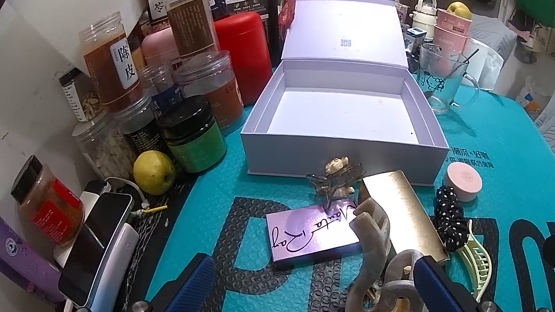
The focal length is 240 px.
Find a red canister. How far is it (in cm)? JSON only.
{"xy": [242, 54], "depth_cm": 31.6}
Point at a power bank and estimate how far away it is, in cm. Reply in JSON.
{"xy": [116, 269], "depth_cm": 17.6}
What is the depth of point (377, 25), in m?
0.380
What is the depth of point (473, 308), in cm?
6.1
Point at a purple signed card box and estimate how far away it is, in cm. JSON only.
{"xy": [313, 230], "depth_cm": 21.0}
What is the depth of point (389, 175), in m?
0.220
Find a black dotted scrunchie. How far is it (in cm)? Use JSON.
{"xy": [450, 215], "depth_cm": 19.7}
